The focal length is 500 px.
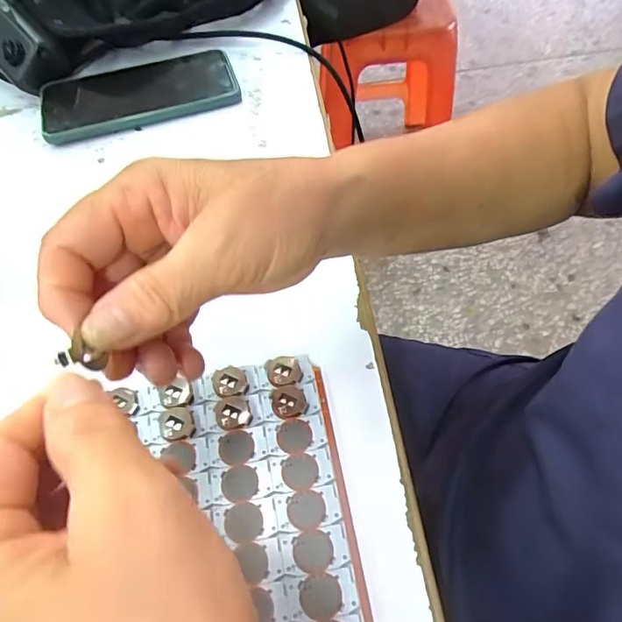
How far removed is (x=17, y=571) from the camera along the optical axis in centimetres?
11.1

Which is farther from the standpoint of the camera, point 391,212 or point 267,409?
point 267,409

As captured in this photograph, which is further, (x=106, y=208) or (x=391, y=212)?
(x=391, y=212)

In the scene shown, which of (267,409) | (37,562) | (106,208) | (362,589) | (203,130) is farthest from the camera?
(203,130)

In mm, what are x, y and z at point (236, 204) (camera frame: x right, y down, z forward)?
(-26, -38, 176)

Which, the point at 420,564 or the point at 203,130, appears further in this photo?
the point at 203,130

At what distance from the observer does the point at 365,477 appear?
0.245 m

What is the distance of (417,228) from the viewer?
0.252 metres

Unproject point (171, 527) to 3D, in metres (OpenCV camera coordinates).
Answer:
(-0.034, 0.052, 0.119)

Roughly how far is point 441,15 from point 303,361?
1084mm

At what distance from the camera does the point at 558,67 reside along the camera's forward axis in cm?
173.7

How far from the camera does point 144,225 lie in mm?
182

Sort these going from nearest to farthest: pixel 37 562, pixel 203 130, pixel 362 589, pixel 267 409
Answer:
pixel 37 562
pixel 362 589
pixel 267 409
pixel 203 130

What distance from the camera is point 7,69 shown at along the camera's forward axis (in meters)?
0.412

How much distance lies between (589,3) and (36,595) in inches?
99.35

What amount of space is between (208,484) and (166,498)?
130 mm

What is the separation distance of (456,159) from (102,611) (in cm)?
23.4

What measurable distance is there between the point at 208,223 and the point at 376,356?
0.143m

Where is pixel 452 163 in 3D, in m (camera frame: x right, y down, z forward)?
(0.071, -0.074, 0.249)

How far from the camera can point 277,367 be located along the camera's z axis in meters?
0.273

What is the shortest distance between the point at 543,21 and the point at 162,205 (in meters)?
2.198

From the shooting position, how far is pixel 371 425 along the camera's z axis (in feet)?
0.849

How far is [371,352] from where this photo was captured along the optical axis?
28.3cm
